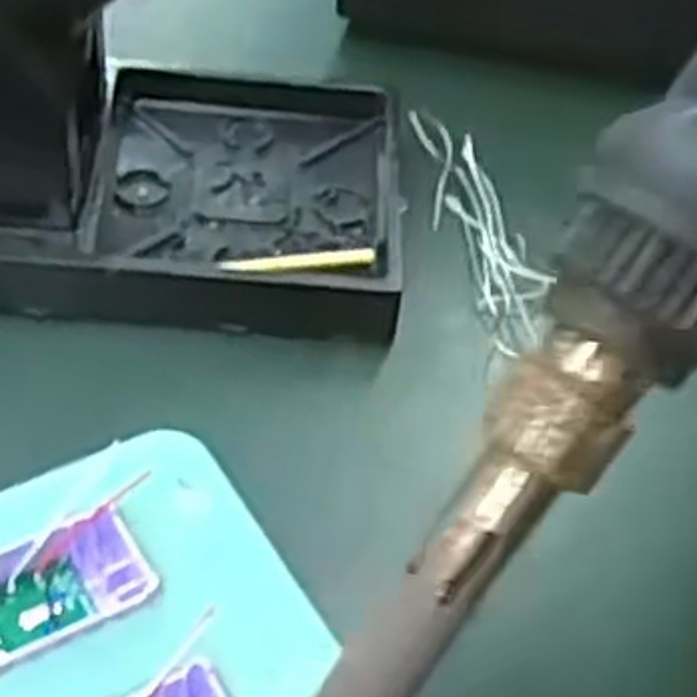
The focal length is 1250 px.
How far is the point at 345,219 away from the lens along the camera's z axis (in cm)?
28.8

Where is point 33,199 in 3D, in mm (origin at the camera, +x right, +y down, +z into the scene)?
(-69, -33, 270)

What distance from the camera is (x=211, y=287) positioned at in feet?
0.856

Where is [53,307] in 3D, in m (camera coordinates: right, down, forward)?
(-0.063, -0.009, 0.265)

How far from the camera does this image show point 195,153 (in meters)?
0.297

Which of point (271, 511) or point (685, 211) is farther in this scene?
point (271, 511)

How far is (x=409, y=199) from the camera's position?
0.996ft

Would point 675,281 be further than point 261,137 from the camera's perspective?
No

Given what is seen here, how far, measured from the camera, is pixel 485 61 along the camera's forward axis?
34.5 centimetres

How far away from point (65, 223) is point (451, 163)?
9.6cm

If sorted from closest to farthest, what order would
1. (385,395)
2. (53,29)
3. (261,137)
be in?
(53,29) → (385,395) → (261,137)

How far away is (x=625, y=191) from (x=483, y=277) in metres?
0.173

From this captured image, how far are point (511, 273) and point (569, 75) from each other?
8.4 centimetres

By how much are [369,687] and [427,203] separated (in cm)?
18.9

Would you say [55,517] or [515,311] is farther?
[515,311]

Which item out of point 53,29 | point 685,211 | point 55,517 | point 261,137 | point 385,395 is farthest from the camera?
point 261,137

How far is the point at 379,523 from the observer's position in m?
0.252

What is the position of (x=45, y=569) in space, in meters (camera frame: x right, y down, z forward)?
(-0.050, 0.036, 0.201)

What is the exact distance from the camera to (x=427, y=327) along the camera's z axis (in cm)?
27.7

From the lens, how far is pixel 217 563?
0.195m

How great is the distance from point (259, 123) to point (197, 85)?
1.8cm

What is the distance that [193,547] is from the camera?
19.6 cm

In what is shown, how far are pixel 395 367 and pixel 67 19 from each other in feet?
0.325
